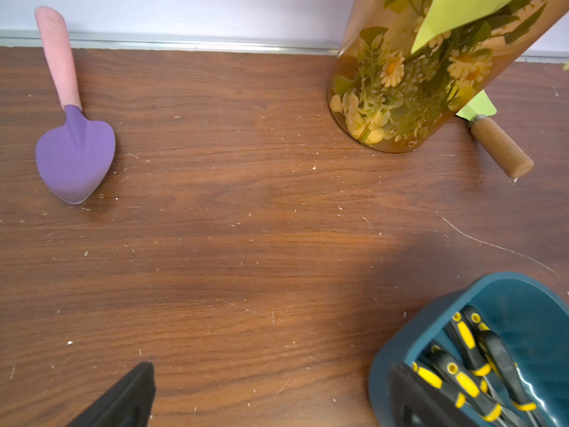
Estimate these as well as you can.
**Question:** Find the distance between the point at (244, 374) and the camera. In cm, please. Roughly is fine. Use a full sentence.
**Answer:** Along the camera's viewing axis, the point at (244, 374) is 19cm out.

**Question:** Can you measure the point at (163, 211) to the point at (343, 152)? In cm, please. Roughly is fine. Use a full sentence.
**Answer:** Taking depth into account, the point at (163, 211) and the point at (343, 152) are 21cm apart.

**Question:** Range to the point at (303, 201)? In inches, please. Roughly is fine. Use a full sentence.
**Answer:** The point at (303, 201) has a depth from the camera of 10in.

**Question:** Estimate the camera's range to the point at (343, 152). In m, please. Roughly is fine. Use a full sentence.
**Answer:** Along the camera's viewing axis, the point at (343, 152) is 0.30m out.

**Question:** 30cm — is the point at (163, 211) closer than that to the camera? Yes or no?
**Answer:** Yes.

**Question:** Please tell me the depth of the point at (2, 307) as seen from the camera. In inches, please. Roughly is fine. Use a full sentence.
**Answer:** Seen from the camera, the point at (2, 307) lies at a depth of 7in.

